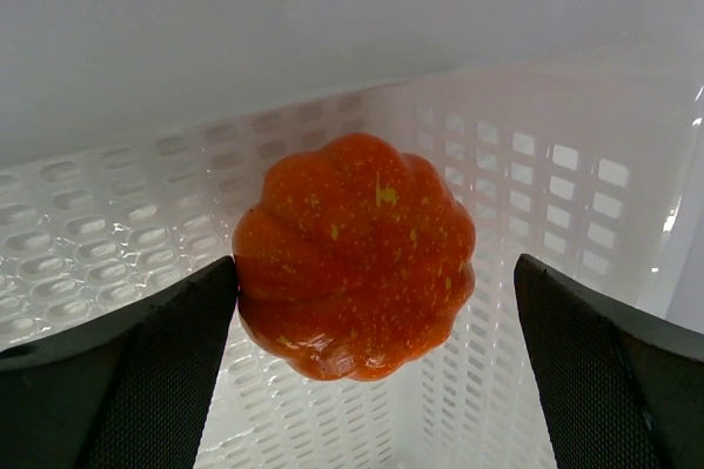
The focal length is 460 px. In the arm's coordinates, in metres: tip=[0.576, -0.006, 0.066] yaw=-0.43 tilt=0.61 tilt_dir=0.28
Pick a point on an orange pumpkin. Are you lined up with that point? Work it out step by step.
Orange pumpkin: pixel (354, 247)
Going straight down, the gripper lands at: (371, 258)
Offset right in the picture: about -0.012 m
Offset up in the picture: about 0.016 m
Picture right, in the arm's axes = (cos(yaw), sin(yaw)) = (cos(-0.43), sin(-0.43)) = (0.909, -0.417)
Picture up, in the arm's axes = (-sin(yaw), cos(yaw)) = (0.417, 0.909)
Move = offset right * picture right + offset up * picture up = -0.012 * (0.909, -0.417) + 0.016 * (0.417, 0.909) = (-0.004, 0.020) m
Goal = tip + move = (0.576, -0.006) + (-0.004, 0.020) = (0.572, 0.014) m
Distance to move = sqrt((-0.004)^2 + 0.020^2) = 0.02040 m
Lined up (within 0.02 m)? 0.02040 >= 0.02, so no
